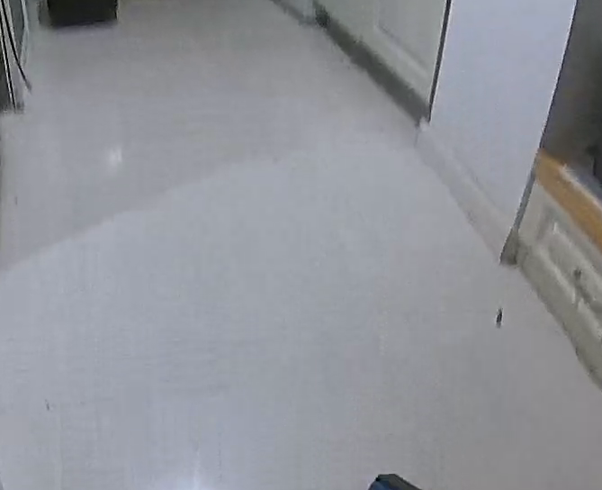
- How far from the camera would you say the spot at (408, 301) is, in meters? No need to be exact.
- I'd estimate 1.2 metres.
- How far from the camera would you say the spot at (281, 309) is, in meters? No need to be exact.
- I'd estimate 1.2 metres.
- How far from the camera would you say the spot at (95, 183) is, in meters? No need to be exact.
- I'd estimate 1.4 metres.
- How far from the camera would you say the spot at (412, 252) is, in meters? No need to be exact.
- I'd estimate 1.4 metres.
